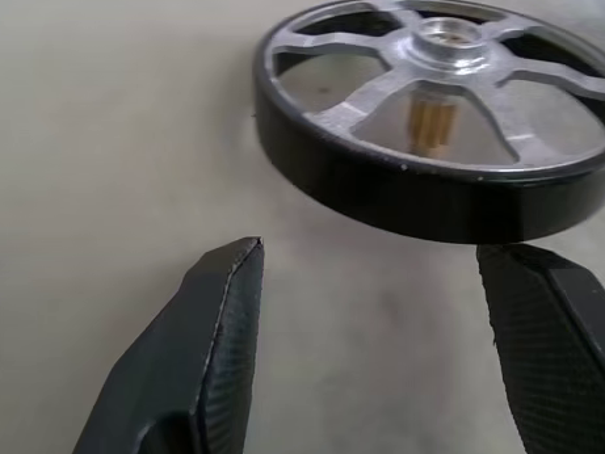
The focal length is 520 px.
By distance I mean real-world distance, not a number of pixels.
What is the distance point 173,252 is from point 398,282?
0.05m

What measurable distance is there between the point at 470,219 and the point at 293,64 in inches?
2.57

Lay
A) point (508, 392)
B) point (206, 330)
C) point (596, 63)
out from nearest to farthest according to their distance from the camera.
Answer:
point (206, 330)
point (508, 392)
point (596, 63)

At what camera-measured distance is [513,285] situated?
87 millimetres

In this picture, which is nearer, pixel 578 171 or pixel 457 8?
pixel 578 171

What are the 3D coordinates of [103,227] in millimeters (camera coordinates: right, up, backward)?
(-41, 0, -106)

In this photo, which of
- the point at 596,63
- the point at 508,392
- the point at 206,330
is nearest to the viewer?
the point at 206,330

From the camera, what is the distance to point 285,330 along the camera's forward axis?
98mm

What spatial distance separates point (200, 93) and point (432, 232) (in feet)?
0.24

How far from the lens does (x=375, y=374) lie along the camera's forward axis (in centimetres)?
9.6

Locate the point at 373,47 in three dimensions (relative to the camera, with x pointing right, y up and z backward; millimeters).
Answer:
(16, 41, -115)

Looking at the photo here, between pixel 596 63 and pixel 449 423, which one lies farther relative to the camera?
pixel 596 63

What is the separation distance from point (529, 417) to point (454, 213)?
3.4 cm

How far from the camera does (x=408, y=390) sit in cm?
9.5

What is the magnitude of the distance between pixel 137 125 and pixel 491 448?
102mm

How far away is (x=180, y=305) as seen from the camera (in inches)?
2.90

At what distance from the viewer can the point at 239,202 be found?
0.11m

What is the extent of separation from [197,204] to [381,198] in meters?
0.04

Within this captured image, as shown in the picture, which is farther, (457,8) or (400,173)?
(457,8)

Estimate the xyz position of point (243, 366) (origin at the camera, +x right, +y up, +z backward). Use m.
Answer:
(-0.009, -0.022, -0.083)

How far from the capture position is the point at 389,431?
9.0 cm

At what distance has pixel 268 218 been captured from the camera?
11.1cm

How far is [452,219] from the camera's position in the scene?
8.5 centimetres
